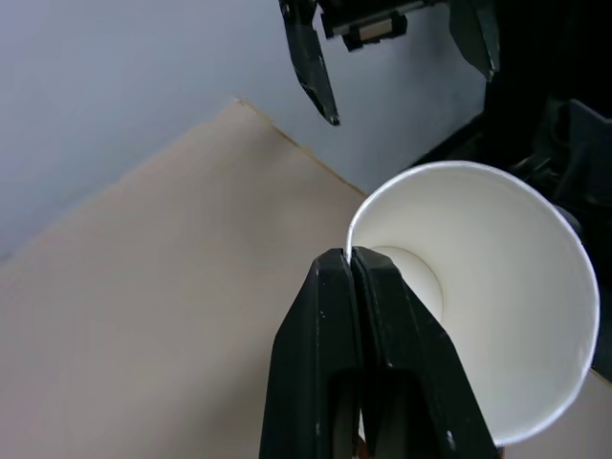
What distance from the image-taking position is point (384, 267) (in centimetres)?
7.8

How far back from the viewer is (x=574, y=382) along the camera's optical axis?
0.087 m

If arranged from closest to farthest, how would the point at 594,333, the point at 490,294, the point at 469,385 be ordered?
1. the point at 469,385
2. the point at 594,333
3. the point at 490,294

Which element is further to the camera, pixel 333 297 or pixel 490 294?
pixel 490 294

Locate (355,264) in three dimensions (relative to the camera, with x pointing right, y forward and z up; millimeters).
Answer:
(11, 83, -7)

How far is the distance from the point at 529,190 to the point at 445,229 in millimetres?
38

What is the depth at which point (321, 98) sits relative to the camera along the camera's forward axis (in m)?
0.165

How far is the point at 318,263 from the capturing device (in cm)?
8.1

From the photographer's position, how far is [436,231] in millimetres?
138

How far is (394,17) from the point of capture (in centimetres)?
19.1

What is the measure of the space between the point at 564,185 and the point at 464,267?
47.8 cm

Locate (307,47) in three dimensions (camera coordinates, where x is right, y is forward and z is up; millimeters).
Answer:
(0, 176, 87)

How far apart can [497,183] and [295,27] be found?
131mm

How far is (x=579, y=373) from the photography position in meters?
0.087

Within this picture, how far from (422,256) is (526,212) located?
57 millimetres

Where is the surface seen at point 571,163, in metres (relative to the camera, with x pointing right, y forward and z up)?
(0.350, 0.492, 0.091)

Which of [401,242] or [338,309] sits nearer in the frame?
[338,309]

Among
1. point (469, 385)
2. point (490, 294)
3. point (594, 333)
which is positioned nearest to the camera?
point (469, 385)

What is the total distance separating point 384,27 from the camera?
7.64 inches

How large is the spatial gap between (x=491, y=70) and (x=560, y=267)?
0.092m

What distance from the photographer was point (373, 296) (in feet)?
0.228

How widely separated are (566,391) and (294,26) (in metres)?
0.181

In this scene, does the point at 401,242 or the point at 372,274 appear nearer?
the point at 372,274
